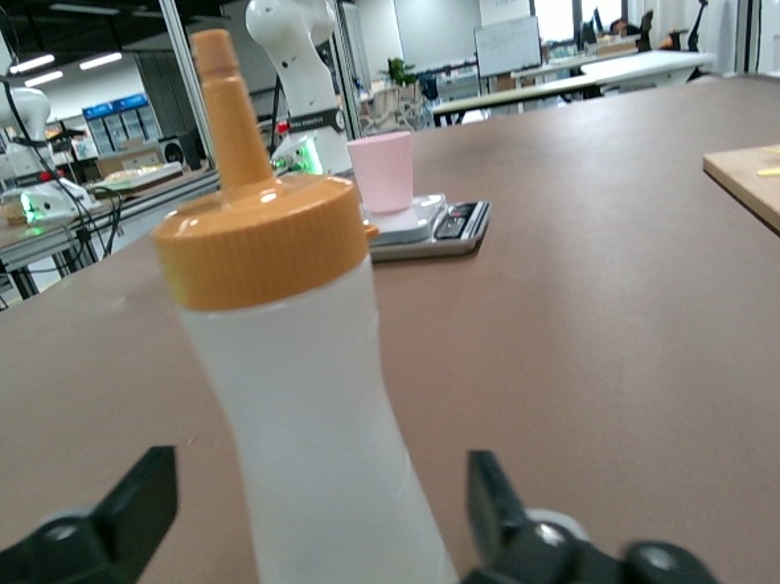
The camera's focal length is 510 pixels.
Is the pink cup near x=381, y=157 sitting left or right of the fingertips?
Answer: right
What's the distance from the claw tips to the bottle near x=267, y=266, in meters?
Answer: approx. 0.085 meters
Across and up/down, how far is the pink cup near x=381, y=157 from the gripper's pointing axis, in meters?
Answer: 0.038 meters to the right, 0.142 meters up
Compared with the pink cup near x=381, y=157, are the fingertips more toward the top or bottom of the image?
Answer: bottom
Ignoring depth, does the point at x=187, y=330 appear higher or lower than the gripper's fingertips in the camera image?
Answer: higher
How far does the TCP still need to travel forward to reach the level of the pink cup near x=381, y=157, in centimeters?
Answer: approx. 41.5 centimeters
